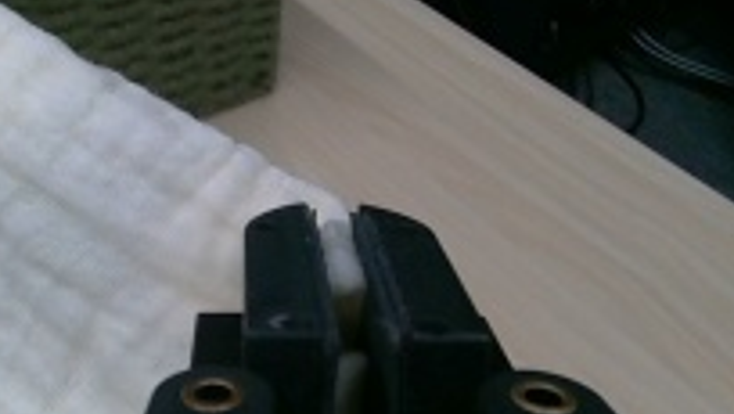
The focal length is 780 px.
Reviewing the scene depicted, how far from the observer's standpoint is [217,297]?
3.85 inches

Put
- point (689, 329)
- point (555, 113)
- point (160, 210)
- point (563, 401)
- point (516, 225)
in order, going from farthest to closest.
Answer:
1. point (555, 113)
2. point (516, 225)
3. point (689, 329)
4. point (160, 210)
5. point (563, 401)

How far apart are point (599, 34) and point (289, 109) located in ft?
4.424

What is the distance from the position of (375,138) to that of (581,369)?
0.508 feet

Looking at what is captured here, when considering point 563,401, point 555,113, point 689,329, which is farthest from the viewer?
point 555,113

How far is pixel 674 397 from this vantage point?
0.335 meters

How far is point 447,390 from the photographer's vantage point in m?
0.076

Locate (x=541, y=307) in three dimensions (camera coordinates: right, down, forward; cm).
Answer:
(7.5, 4.4, 35.6)

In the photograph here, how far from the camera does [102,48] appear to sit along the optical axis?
1.108 ft

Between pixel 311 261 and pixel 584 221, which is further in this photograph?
pixel 584 221

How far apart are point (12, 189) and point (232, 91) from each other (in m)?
0.321

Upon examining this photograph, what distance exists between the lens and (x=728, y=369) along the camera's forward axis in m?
0.351

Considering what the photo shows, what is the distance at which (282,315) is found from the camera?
76 mm

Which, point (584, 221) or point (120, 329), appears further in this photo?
point (584, 221)

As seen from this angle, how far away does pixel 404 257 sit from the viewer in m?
0.091

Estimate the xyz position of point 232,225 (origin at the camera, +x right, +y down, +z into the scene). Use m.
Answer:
(-0.017, 0.002, 0.097)

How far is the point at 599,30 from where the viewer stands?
64.40 inches

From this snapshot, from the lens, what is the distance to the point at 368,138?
0.417 metres

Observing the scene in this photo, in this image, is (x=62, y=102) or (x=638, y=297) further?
(x=638, y=297)

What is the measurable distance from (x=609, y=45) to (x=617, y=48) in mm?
59

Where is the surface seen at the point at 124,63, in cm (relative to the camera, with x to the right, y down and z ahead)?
(-11.2, -6.7, 35.1)

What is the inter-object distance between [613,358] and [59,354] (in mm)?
286

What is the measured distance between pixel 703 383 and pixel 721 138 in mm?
1404
